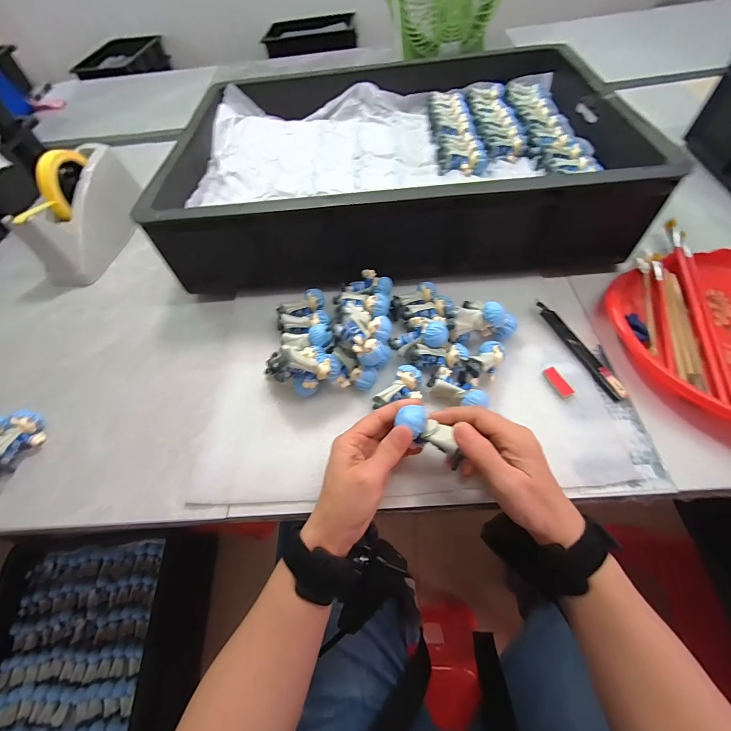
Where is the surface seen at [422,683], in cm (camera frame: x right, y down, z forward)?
(6.9, 38.7, 41.5)

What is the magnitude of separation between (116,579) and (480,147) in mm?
1160

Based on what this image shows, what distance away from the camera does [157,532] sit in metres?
0.837

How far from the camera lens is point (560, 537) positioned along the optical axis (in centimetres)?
24.7

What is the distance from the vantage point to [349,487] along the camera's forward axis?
25.6cm

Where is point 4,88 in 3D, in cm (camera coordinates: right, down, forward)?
(-86.1, -66.1, 81.2)

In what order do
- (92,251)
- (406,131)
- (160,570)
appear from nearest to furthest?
(92,251)
(406,131)
(160,570)

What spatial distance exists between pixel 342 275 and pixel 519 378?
246mm

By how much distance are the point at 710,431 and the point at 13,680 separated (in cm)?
130.3

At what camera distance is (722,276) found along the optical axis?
1.420 ft

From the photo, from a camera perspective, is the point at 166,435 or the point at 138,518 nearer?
the point at 138,518

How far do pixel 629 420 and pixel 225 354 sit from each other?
44.5cm

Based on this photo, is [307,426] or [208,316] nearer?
[307,426]

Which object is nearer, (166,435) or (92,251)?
(166,435)

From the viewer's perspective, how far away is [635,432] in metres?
0.325

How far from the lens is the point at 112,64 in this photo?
178.1 cm

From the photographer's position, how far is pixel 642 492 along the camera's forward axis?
0.975 ft

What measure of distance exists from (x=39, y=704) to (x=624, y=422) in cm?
117.8

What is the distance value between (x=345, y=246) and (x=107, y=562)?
962mm

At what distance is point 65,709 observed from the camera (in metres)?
0.692

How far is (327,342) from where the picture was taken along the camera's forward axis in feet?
1.241

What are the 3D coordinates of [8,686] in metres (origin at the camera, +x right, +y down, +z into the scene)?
(-0.756, 0.680, 0.722)

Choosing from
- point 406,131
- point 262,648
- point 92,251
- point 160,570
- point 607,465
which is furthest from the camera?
point 160,570
